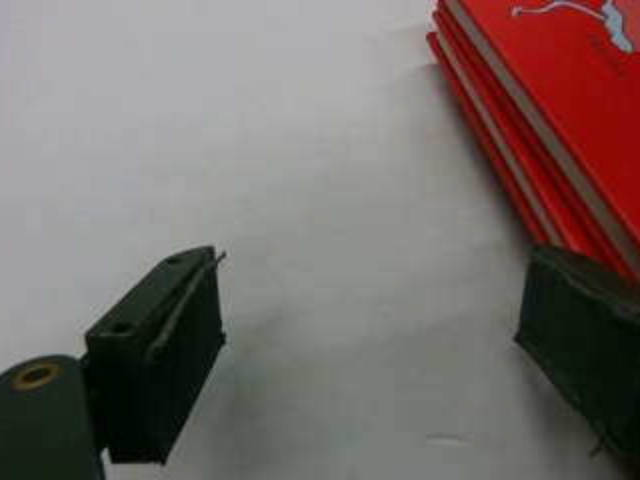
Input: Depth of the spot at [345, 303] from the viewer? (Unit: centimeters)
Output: Roughly 12 cm
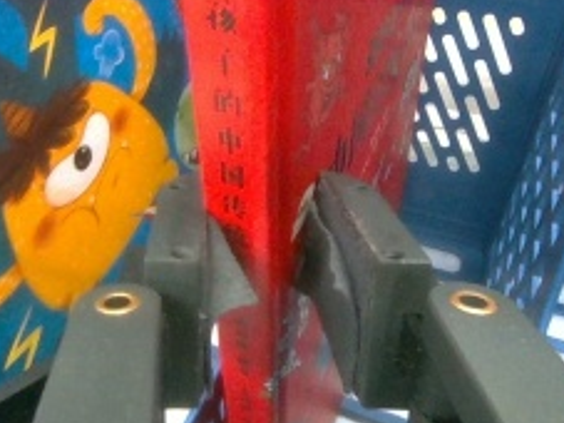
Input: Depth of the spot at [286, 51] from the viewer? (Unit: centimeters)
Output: Roughly 8 cm
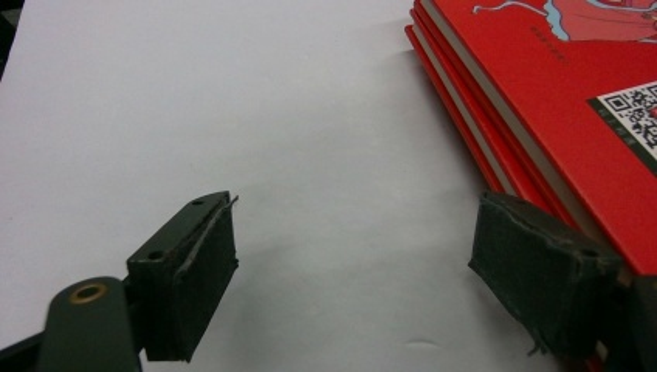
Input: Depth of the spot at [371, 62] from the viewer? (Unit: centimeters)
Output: Roughly 16 cm
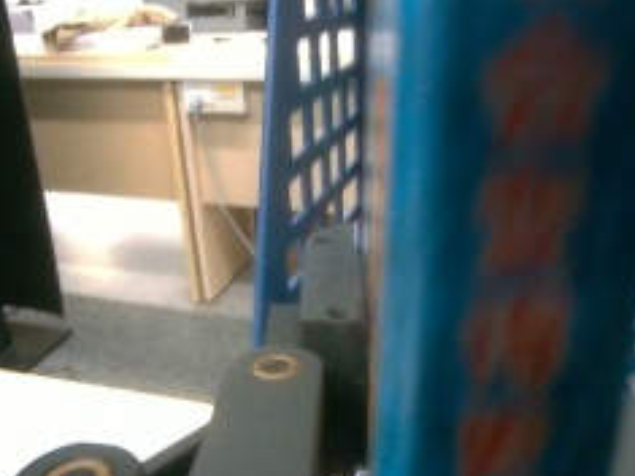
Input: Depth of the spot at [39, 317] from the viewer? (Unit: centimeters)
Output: Roughly 173 cm
